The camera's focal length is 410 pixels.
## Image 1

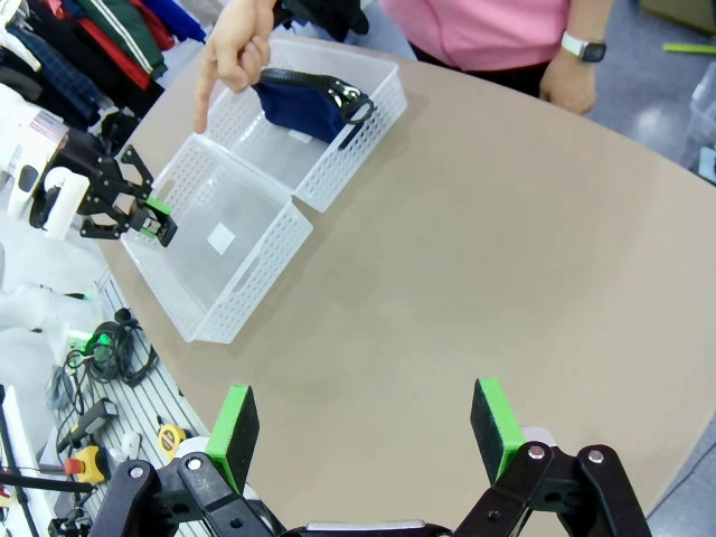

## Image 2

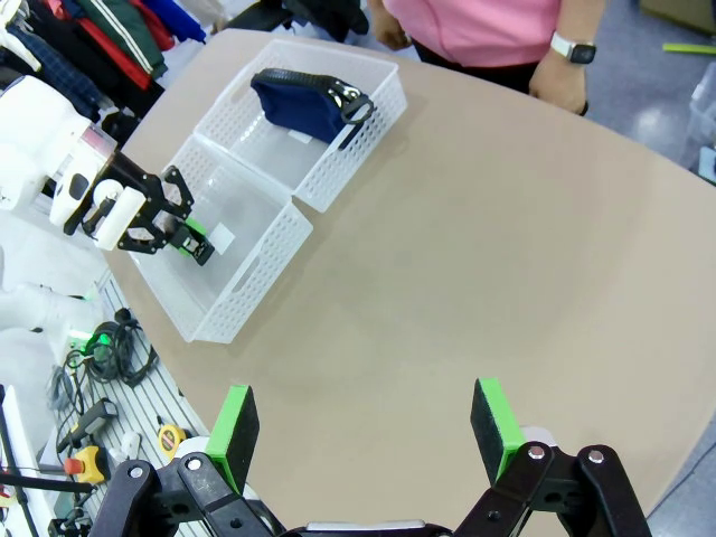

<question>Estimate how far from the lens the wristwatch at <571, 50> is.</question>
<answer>around 428 mm</answer>
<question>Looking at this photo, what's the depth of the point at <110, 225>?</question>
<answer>around 388 mm</answer>
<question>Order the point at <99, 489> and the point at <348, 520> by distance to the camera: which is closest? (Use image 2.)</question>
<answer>the point at <348, 520></answer>
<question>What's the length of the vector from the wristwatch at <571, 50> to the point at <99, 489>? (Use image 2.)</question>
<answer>around 1235 mm</answer>
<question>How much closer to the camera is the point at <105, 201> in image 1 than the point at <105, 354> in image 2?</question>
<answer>380 mm</answer>
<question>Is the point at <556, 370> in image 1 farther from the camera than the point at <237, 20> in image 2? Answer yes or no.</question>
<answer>no</answer>
